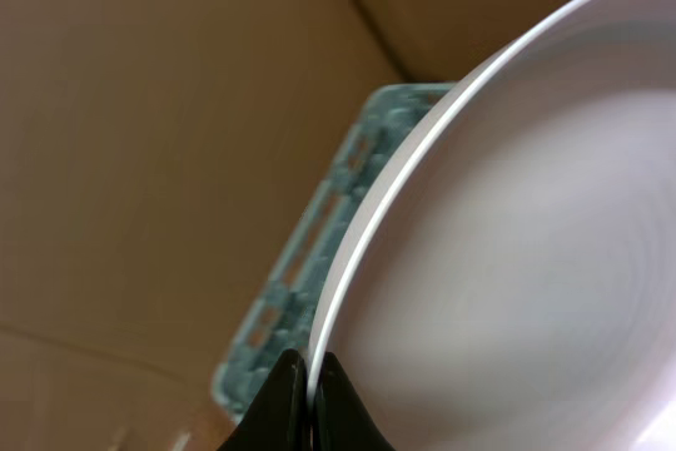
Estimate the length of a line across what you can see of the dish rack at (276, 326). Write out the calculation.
Actual size ≈ 49.7 cm
Edges: (230, 415), (413, 84)
Size in pixels = sqrt((413 - 230)^2 + (415 - 84)^2) = 378 px
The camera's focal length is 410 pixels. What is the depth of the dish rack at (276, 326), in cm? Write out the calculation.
Depth = focal length * actual size / size in pixels = 410 * 49.7 / 378 = 53.9 cm
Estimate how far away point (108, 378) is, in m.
0.544
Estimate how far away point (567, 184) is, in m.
0.131
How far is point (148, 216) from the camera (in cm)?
52.9
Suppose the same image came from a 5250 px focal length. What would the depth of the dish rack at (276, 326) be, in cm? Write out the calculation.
Depth = focal length * actual size / size in pixels = 5250 * 49.7 / 378 = 690.3 cm
